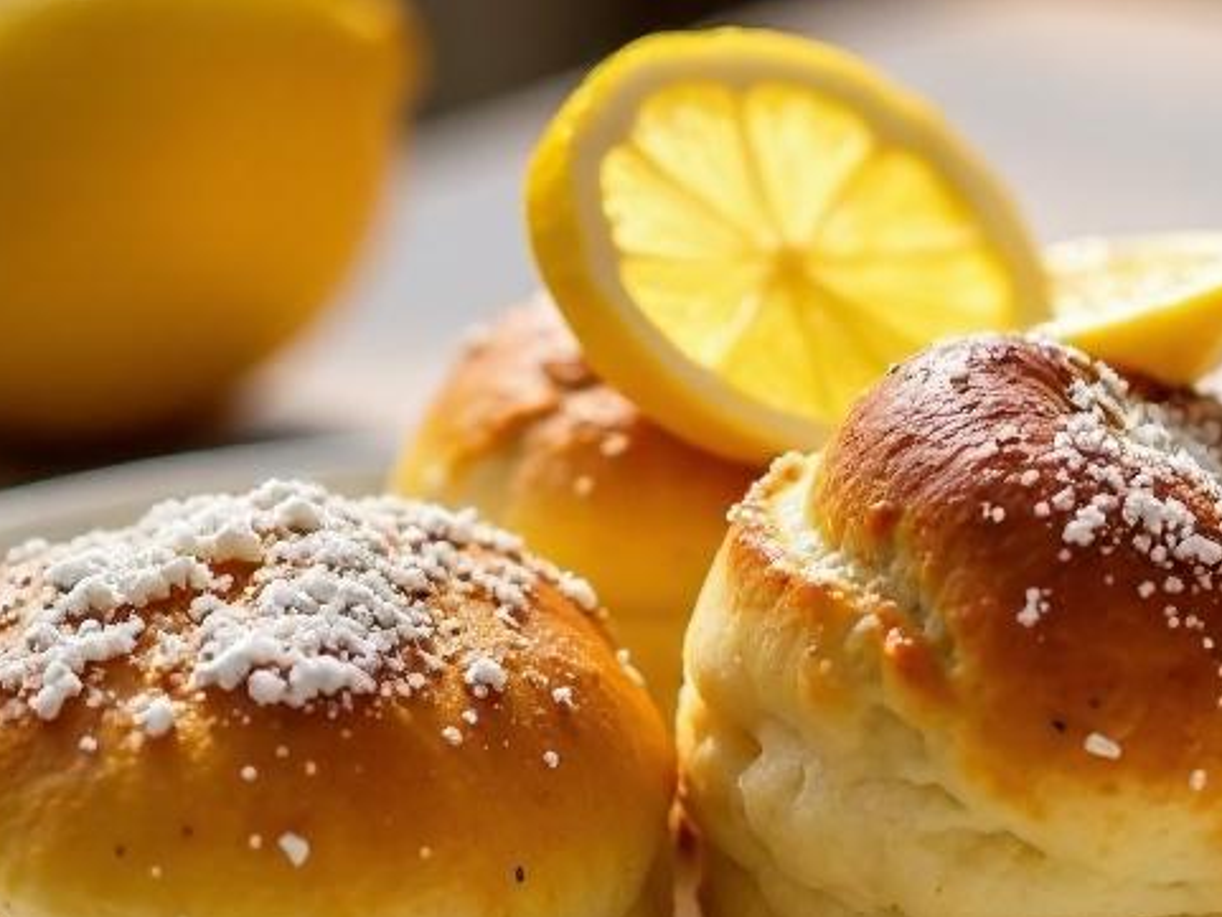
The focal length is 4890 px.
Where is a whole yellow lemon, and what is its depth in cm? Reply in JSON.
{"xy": [95, 148], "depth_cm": 54.7}
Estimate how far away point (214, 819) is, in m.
0.382
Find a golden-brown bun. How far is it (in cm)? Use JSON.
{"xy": [1086, 742], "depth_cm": 38.4}
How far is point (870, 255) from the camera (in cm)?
46.2
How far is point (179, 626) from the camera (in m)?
0.398
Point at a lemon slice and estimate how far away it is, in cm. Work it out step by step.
Position in the image: (765, 232)
Edges: (524, 191), (1040, 283)
Apparent span = √((1040 - 524)² + (283 - 191)²) = 524 px
Real span ≈ 4.9 cm
Distance = focal length × real span / apparent span = 4890 × 4.9 / 524 = 45.7 cm
